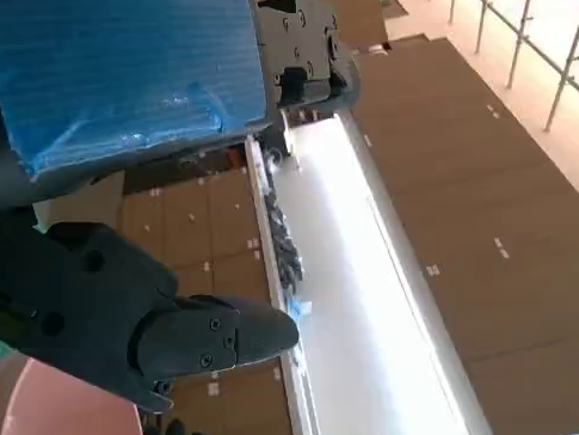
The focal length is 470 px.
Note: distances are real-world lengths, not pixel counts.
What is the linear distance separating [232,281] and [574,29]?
2872 millimetres

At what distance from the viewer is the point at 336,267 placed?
259.3 centimetres

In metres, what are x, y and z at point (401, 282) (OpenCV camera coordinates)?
(0.574, 0.334, 2.395)

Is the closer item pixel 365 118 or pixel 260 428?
pixel 260 428

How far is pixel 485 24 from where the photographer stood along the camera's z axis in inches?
155.73

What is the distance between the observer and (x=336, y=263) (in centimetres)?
260.9

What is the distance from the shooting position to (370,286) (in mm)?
2481

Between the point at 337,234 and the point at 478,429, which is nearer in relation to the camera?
the point at 478,429

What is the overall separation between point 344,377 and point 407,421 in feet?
1.127

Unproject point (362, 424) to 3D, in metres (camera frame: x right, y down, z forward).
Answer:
(0.327, 0.929, 2.062)

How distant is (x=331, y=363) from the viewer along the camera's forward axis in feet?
7.416

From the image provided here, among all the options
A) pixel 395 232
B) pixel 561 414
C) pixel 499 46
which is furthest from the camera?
pixel 499 46

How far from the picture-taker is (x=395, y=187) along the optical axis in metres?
2.639

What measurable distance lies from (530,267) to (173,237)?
178.2cm

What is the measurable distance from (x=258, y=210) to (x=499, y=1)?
9.363 feet

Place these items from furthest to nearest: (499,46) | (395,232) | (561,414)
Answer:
(499,46)
(395,232)
(561,414)

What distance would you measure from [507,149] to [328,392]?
1655 mm

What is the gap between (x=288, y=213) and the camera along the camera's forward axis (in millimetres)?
2898

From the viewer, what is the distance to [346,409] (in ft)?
6.935

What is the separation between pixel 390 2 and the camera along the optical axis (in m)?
4.582

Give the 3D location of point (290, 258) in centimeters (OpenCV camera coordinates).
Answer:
(0.7, 23.5, 265.0)

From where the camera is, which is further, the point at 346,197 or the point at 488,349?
the point at 346,197

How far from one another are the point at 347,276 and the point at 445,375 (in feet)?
2.455
